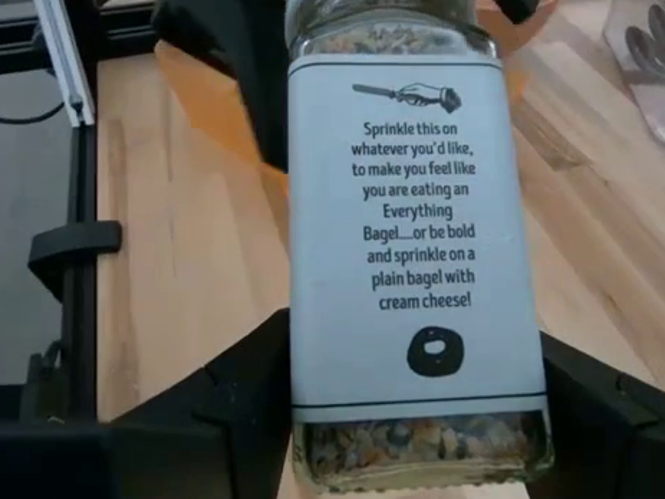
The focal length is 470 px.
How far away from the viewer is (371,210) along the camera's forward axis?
8.0cm

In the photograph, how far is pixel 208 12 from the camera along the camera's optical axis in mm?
156

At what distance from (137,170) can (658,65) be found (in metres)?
0.49

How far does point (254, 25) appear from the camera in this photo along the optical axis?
0.15 metres

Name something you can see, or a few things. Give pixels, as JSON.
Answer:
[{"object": "glass seasoning jar", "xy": [417, 235]}]

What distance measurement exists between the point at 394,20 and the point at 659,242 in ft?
1.13

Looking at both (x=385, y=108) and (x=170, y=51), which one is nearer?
(x=385, y=108)

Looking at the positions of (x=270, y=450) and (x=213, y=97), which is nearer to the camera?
(x=270, y=450)

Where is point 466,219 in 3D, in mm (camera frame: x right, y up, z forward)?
(23, 5, 80)

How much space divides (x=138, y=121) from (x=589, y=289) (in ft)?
1.33

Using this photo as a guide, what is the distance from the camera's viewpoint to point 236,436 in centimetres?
6.3

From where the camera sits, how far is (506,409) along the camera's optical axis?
0.07 metres

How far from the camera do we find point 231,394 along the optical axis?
2.64 inches

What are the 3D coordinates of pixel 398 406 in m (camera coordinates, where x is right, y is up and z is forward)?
(0.010, -0.025, 0.073)

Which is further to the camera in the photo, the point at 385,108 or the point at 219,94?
the point at 219,94

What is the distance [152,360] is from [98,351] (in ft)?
0.12

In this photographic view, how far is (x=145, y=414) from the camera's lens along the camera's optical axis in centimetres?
6.1

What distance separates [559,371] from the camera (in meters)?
0.07
